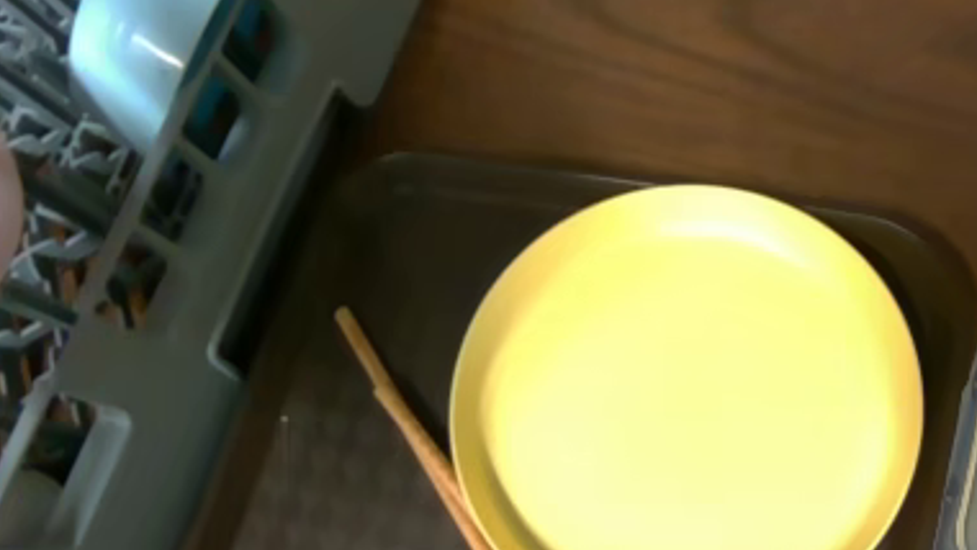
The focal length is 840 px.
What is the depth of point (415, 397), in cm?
38.0
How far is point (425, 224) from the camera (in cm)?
40.2
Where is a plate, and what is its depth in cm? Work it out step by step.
Location: (687, 399)
Edge pixels: (451, 412), (921, 412)
Apparent size = 921 − 451 = 470 px
Actual size ≈ 18.7 cm
Distance = focal length × actual size / apparent size = 840 × 18.7 / 470 = 33.4 cm
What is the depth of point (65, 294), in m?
0.436
